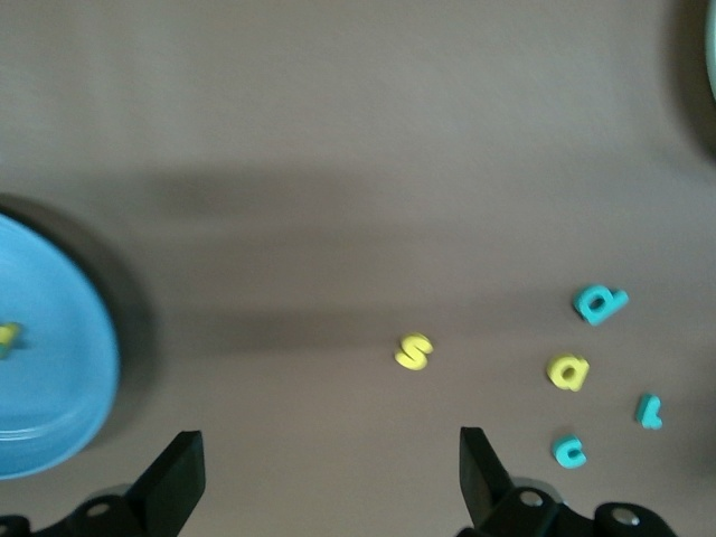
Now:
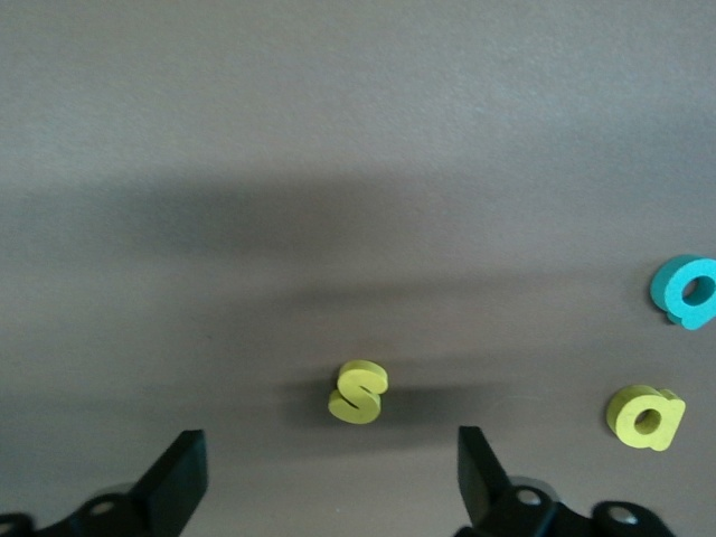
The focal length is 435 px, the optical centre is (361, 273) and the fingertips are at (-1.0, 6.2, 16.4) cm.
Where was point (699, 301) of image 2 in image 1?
[598, 311]
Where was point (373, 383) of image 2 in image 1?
[423, 346]
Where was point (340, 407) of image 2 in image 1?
[404, 359]
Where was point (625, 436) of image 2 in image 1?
[556, 381]
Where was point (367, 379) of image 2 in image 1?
[421, 344]
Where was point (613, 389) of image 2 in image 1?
[550, 354]
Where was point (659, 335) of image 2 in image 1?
[577, 326]
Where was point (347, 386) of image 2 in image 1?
[408, 346]
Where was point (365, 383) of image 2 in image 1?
[420, 346]
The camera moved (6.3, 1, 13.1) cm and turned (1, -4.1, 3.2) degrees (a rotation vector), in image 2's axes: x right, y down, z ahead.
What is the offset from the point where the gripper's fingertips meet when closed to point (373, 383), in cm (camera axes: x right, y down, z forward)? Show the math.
Same point in image 1: (423, 346)
Lens distortion: small
Without the rotation = (423, 346) rotated by (-1, 4.1, -3.2) degrees = (460, 350)
Disparity in x = 460 - 373 = 87 px
Pixels from centre = 460 - 361 = 99 px
Depth = (focal length * move right - pixels from centre * move ahead) / disparity = (435 * 6.3 - 99 * 13.1) / 87 = (2740.5 - 1296.9) / 87 = 1443.6 / 87 = 16.6 cm
Right of the camera = (x - centre x) * depth / focal length = (373 - 361) * 16.6 / 435 = 0.5 cm
Down from the camera = (y - centre y) * depth / focal length = (383 - 273) * 16.6 / 435 = 4.2 cm
Offset = (right, down, depth) - fingertips = (0.5, 4.2, 16.6) - (-1.0, 6.2, 16.4) = (1.5, -2.0, 0.2) cm
Would the fingertips close on that exact spot? no
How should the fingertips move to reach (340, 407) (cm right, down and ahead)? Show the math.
Same point in image 1: (404, 359)
Lens distortion: small
Without the rotation = (404, 359) rotated by (-1, 4.1, -3.2) degrees = (441, 364)
Disparity in x = 441 - 340 = 101 px
Pixels from centre = 441 - 361 = 80 px
Depth = (focal length * move right - pixels from centre * move ahead) / disparity = (435 * 6.3 - 80 * 13.1) / 101 = (2740.5 - 1048) / 101 = 1692.5 / 101 = 16.8 cm
Right of the camera = (x - centre x) * depth / focal length = (340 - 361) * 16.8 / 435 = -0.8 cm
Down from the camera = (y - centre y) * depth / focal length = (407 - 273) * 16.8 / 435 = 5.2 cm
Offset = (right, down, depth) - fingertips = (-0.8, 5.2, 16.8) - (-1.0, 6.2, 16.4) = (0.2, -1.0, 0.4) cm
Would the fingertips close on that exact spot? maybe
